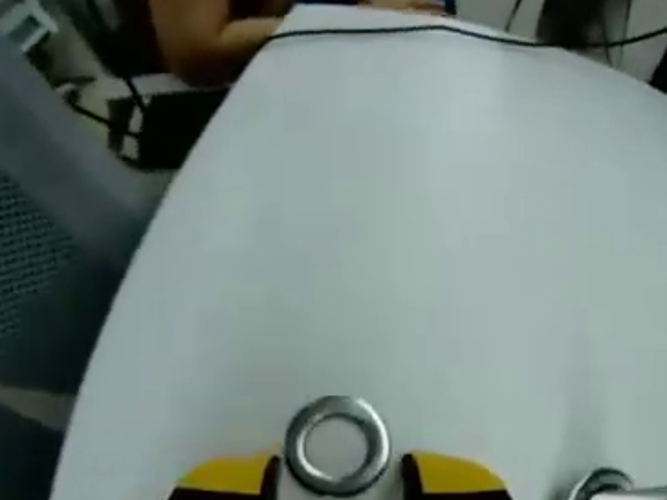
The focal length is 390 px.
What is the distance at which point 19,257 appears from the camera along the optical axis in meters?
0.128

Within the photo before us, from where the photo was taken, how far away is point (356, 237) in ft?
0.549

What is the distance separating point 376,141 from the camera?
7.86 inches

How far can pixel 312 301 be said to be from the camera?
15.1 cm

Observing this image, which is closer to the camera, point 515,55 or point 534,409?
point 534,409

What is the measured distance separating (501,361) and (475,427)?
2.8 centimetres

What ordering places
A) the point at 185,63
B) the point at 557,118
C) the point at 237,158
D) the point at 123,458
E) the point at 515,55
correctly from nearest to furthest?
the point at 123,458 < the point at 237,158 < the point at 557,118 < the point at 515,55 < the point at 185,63

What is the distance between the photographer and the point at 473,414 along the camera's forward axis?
12.5 centimetres

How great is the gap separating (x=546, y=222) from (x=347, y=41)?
194mm

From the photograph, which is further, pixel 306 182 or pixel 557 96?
pixel 557 96

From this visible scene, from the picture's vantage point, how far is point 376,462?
11.7cm

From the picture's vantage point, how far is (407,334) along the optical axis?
143 mm

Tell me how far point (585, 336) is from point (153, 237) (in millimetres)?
202

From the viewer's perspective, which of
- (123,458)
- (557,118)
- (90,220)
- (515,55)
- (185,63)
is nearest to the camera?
(123,458)

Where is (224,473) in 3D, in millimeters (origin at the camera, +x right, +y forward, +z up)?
(-27, 83, -56)

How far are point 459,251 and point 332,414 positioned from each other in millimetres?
86

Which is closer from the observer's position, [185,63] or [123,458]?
[123,458]

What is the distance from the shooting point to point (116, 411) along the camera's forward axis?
12.7cm

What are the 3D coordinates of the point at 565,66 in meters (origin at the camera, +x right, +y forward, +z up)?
(0.193, 0.257, 0.158)

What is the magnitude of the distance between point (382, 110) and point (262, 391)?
16.4 centimetres

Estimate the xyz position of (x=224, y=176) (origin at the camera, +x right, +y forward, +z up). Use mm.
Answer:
(-55, 190, 38)

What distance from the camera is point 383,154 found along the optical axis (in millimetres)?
195

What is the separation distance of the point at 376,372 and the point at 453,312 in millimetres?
40
